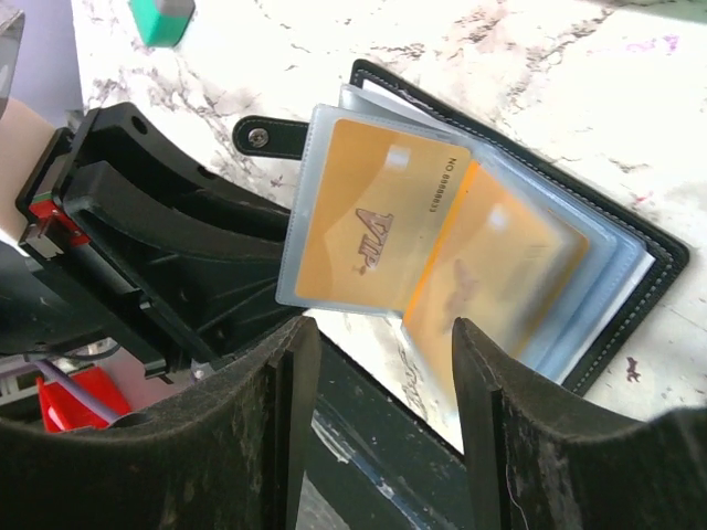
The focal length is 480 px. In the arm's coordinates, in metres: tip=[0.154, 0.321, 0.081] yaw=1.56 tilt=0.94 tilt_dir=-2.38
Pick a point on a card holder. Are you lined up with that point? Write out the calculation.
Card holder: at (265, 137)
Spot straight below the gripper: (476, 293)
Error right in the picture ≈ -0.100 m
Error up in the picture ≈ 0.059 m
Picture right, in the arm's axes = (cos(yaw), sin(yaw)) = (cos(1.56), sin(1.56)) = (0.011, 1.000)
Picture up, in the arm's axes = (-sin(yaw), cos(yaw)) = (-1.000, 0.011)
Move = error right × picture right + error up × picture up = -0.100 × (0.011, 1.000) + 0.059 × (-1.000, 0.011) = (-0.060, -0.099) m
Goal = tip + move = (0.154, 0.321) + (-0.060, -0.099) = (0.094, 0.222) m
Distance to move = √((-0.060)² + (-0.099)²) = 0.116 m
Lined up (within 0.02 m)? 0.116 ≥ 0.02, so no
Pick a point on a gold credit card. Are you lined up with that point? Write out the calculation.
Gold credit card: at (392, 170)
Spot straight below the gripper: (476, 293)
Error right in the picture ≈ -0.027 m
Error up in the picture ≈ 0.046 m
Picture right, in the arm's axes = (cos(yaw), sin(yaw)) = (cos(1.56), sin(1.56)) = (0.011, 1.000)
Picture up, in the arm's axes = (-sin(yaw), cos(yaw)) = (-1.000, 0.011)
Move = error right × picture right + error up × picture up = -0.027 × (0.011, 1.000) + 0.046 × (-1.000, 0.011) = (-0.046, -0.026) m
Goal = tip + move = (0.154, 0.321) + (-0.046, -0.026) = (0.108, 0.295) m
Distance to move = √((-0.046)² + (-0.026)²) = 0.053 m
Lined up (within 0.02 m)? 0.053 ≥ 0.02, so no
